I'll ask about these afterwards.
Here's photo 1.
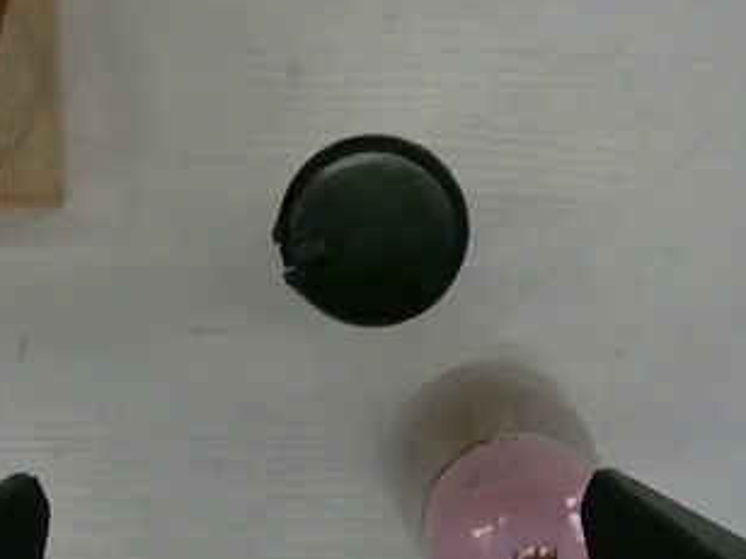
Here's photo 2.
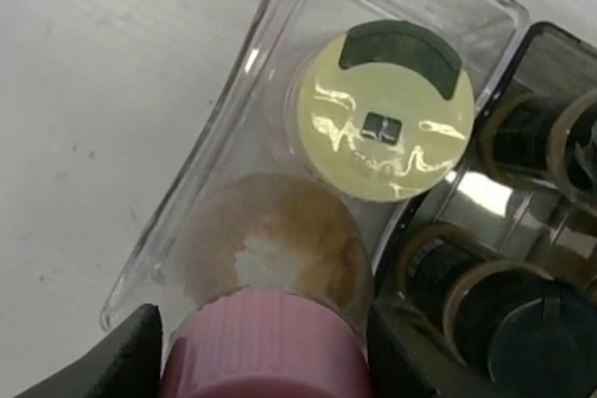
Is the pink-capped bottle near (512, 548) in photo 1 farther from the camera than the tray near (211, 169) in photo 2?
No.
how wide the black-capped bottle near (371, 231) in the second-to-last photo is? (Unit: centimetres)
Approx. 4.1 centimeters.
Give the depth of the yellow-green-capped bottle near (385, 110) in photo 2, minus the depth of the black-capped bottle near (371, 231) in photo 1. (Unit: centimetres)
-3.2 centimeters.
